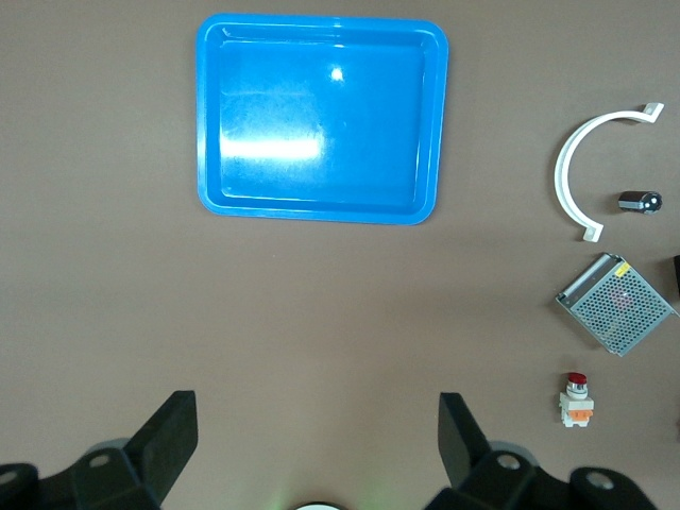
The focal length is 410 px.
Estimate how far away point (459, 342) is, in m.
0.635
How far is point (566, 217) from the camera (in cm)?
59.5
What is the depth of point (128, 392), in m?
0.670
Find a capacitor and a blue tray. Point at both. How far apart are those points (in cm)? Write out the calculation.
Capacitor: pixel (638, 202), depth ~ 54.8 cm
Blue tray: pixel (319, 21), depth ~ 53.0 cm
Gap across the image ~ 48.5 cm
Depth gap = 54.8 - 53.0 = 1.8 cm
Distance = sqrt(gap across the image**2 + depth gap**2) = sqrt(48.5**2 + 1.8**2) = 48.5 cm
